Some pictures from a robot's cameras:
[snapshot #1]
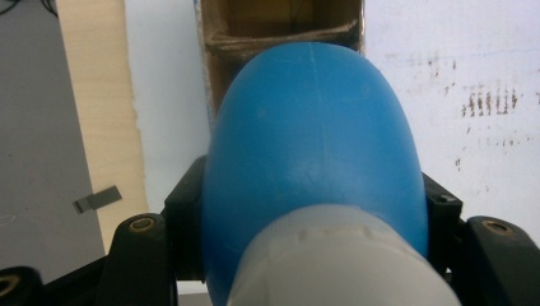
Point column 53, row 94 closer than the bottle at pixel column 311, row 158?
No.
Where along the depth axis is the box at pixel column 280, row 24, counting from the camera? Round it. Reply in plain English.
The box at pixel column 280, row 24 sits about 33 cm away.
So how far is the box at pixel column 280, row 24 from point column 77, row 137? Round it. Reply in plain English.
Around 98 cm, point to point.
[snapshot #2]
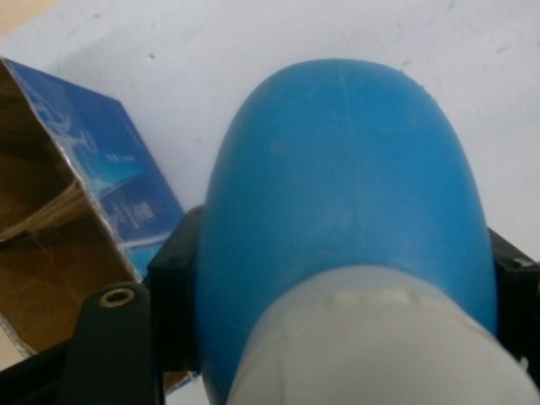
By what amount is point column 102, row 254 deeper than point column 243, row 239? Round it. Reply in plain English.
About 32 cm.
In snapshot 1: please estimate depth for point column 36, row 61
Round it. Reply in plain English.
95 cm, roughly.
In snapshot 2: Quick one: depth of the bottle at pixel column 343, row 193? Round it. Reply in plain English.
Estimated at 7 cm.
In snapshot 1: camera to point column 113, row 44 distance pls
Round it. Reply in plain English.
Approximately 34 cm.
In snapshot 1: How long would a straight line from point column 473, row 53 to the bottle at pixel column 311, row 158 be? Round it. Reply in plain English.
roughly 39 cm
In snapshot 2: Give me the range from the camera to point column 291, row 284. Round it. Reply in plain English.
Looks like 7 cm.
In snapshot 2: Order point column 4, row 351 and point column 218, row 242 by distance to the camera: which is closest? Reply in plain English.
Point column 218, row 242 is closer to the camera.
